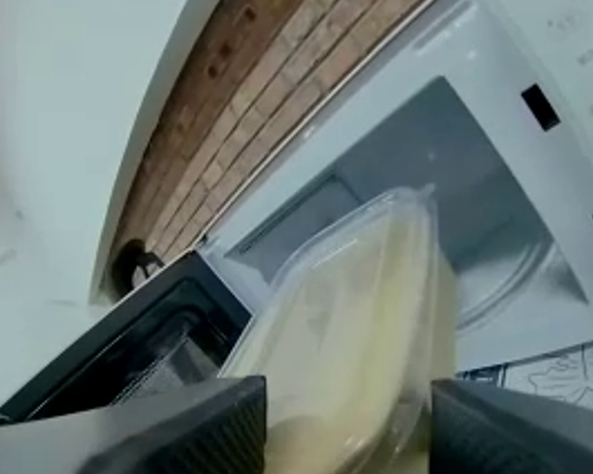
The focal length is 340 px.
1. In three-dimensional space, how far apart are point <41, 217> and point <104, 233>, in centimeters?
98.5 centimeters
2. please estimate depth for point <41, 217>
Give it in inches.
81.0 inches
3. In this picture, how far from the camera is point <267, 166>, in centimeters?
25.8 centimeters
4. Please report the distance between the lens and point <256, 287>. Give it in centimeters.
37.3 centimeters
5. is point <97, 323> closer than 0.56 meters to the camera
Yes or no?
yes
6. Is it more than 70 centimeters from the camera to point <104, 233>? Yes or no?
yes
